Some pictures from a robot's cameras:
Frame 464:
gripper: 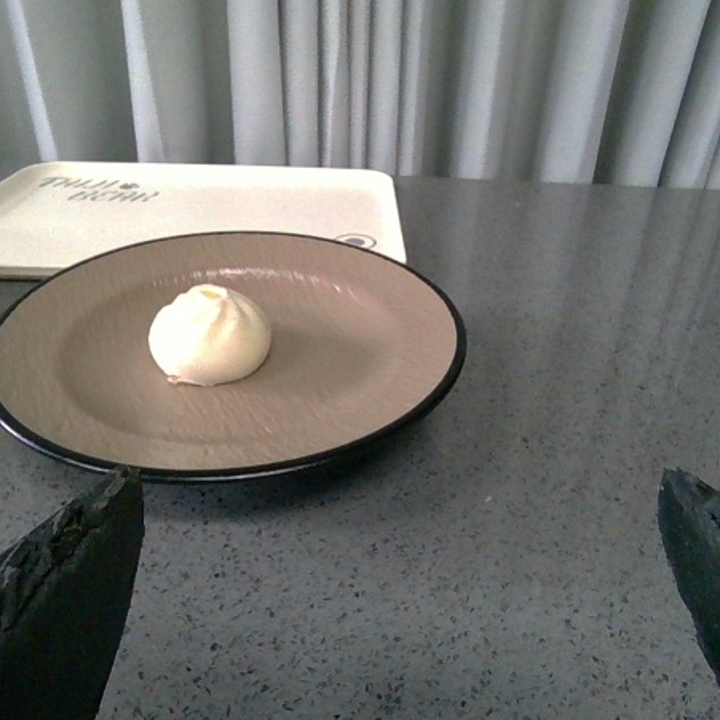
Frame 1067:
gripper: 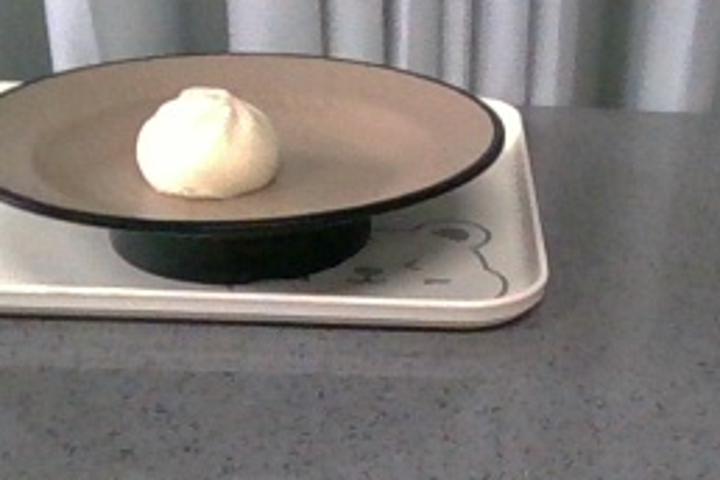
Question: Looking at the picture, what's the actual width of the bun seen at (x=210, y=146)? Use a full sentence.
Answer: A grasp on the bun seen at (x=210, y=146) requires a jaw opening of about 57 millimeters.

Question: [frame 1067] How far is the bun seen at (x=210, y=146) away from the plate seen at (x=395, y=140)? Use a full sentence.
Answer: Measured point to point, the bun seen at (x=210, y=146) and the plate seen at (x=395, y=140) are 97 millimeters apart.

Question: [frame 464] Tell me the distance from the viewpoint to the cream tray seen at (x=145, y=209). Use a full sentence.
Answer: Looking through the camera, the cream tray seen at (x=145, y=209) is about 583 millimeters away.

